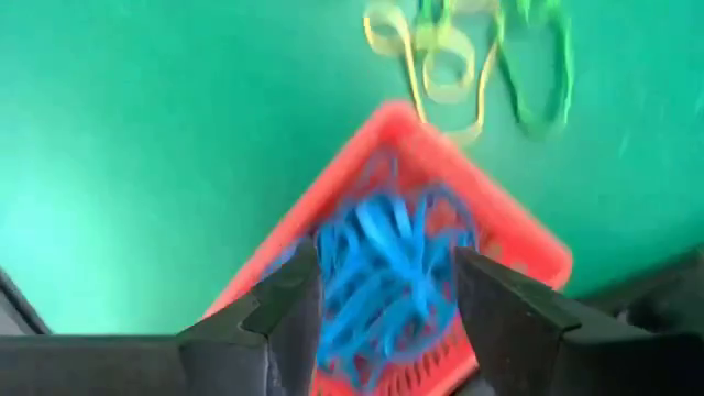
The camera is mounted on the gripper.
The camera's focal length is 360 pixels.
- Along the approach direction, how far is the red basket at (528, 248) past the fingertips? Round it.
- Approximately 6 cm.
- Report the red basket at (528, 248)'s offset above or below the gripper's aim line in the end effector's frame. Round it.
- Down by 3 cm.
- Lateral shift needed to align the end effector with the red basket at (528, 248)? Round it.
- Right by 7 cm.
